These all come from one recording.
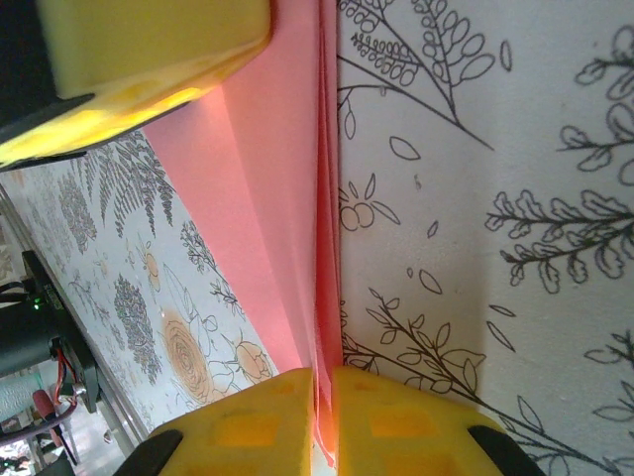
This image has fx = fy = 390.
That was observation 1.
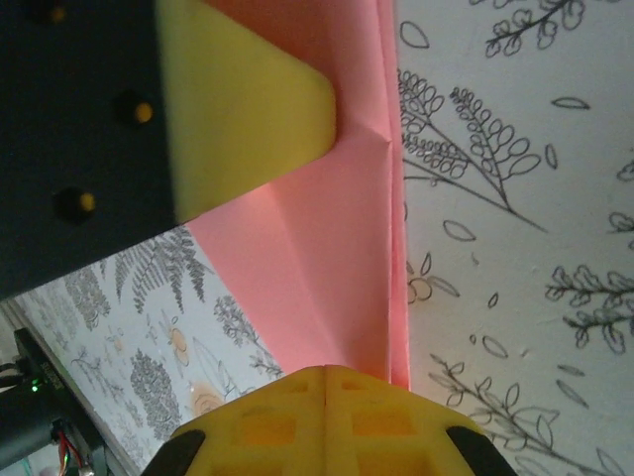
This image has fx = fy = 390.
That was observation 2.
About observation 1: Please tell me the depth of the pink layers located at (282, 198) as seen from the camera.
It's 8.8 cm away.
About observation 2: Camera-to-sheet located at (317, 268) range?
The depth is 9.9 cm.
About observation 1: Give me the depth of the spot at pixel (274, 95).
Depth: 8.1 cm.
